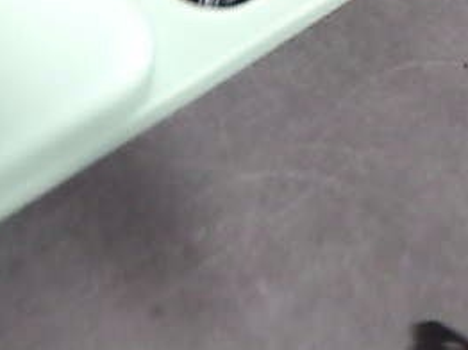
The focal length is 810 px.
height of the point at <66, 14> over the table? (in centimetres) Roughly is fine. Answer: 9 cm
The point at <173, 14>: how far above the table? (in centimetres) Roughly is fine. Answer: 6 cm
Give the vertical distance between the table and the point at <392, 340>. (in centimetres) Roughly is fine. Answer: 0 cm
